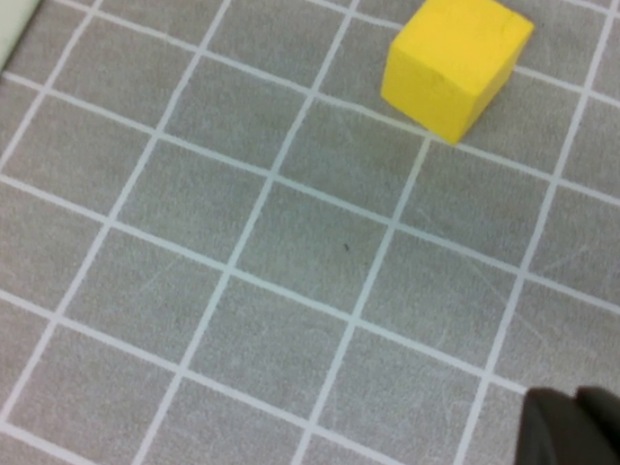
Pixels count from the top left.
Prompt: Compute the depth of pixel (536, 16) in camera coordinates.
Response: It's 283 mm away.

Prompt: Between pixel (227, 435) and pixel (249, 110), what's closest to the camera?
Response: Pixel (227, 435) is closer to the camera.

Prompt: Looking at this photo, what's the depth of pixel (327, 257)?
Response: Pixel (327, 257) sits about 247 mm away.

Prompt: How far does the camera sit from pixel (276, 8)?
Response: 284 mm from the camera.

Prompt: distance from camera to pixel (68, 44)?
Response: I'd say 277 mm.

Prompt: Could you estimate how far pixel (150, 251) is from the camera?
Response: 248 mm, roughly.

